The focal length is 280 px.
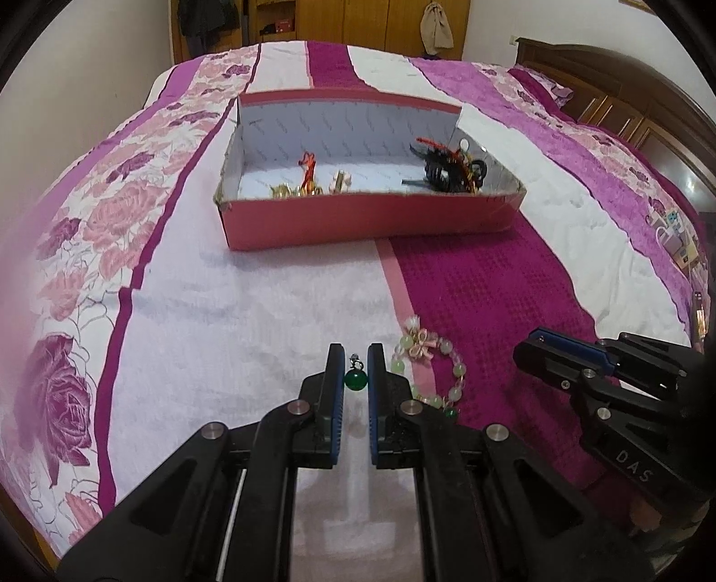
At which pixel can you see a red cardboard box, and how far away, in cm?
(358,218), 19.6 cm

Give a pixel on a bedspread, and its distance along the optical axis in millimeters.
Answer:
(267, 314), 168 millimeters

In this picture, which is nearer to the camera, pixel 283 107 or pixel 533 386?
pixel 533 386

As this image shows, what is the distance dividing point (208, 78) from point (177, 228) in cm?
95.2

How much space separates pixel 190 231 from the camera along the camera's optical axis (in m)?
0.207

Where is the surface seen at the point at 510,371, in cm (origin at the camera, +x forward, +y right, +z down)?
(15.7, 10.0, 5.3)

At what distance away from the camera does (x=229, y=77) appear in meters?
0.687

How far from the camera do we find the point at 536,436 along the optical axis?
0.430 feet

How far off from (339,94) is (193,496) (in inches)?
13.12

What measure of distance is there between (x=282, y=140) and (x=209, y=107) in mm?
403

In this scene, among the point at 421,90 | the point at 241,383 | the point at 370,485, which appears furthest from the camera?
the point at 421,90

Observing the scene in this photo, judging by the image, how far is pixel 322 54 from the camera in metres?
0.831

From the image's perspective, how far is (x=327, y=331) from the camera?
166 mm

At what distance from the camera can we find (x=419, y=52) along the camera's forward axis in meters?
1.834

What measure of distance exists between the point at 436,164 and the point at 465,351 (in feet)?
0.632

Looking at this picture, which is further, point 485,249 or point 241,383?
point 485,249

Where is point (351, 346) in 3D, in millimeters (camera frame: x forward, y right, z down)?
(161, -4, 33)

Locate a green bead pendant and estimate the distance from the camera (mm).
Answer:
(356, 379), 108 mm

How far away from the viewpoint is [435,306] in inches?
7.21

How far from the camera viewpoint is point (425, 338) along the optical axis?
0.161 metres
